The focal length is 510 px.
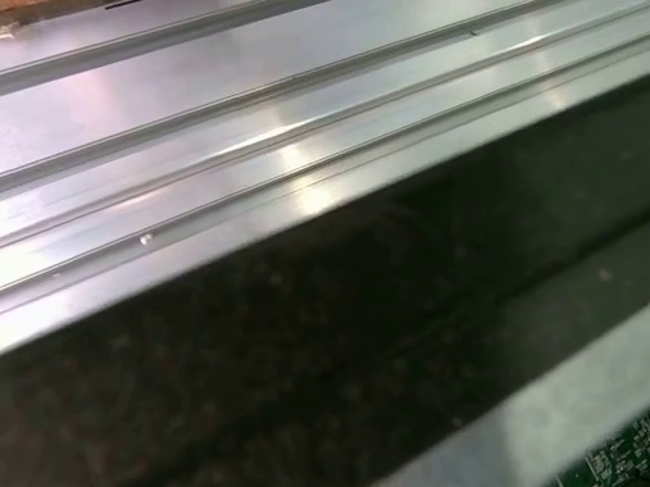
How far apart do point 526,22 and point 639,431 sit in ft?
0.661

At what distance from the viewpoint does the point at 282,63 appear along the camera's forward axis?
0.227 meters

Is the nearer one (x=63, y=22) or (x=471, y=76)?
(x=63, y=22)

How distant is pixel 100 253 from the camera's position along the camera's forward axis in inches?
7.44

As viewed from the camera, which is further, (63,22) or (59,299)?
(63,22)

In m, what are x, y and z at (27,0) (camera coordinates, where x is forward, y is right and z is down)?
(0.198, -0.115, -0.094)

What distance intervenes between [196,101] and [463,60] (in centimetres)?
12.9

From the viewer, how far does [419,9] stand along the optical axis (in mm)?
251

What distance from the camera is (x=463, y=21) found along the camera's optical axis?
0.257 m

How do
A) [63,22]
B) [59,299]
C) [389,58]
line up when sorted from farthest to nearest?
[389,58], [63,22], [59,299]

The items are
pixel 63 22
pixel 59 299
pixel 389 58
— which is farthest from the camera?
pixel 389 58

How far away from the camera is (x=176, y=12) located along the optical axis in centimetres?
22.0

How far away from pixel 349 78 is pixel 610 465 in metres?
0.193

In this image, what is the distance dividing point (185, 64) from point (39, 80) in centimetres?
5.7

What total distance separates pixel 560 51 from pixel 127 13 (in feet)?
0.696

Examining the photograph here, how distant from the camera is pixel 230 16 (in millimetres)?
226

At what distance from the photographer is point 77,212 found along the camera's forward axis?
18.9 cm

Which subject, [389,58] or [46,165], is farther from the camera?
[389,58]

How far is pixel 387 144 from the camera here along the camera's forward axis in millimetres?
231

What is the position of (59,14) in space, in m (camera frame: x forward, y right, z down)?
(0.206, -0.107, -0.092)

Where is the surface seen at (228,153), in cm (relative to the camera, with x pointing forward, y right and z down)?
(21.0, -3.9, -3.7)

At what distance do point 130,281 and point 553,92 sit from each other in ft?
0.725

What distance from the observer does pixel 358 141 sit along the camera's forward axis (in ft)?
0.734
